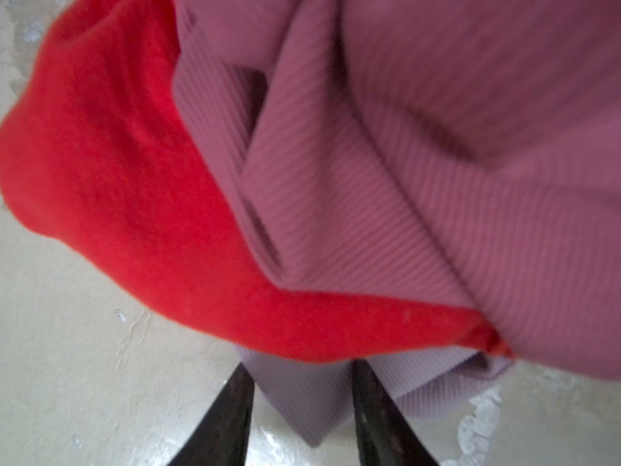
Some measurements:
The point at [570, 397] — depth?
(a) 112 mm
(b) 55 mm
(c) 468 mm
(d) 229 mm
a
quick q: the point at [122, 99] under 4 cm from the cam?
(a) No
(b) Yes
a
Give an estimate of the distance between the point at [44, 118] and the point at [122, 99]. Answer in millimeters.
17 mm
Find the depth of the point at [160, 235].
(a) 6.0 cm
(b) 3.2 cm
a
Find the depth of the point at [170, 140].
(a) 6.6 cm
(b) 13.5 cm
a
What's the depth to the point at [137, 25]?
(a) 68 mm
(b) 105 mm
a
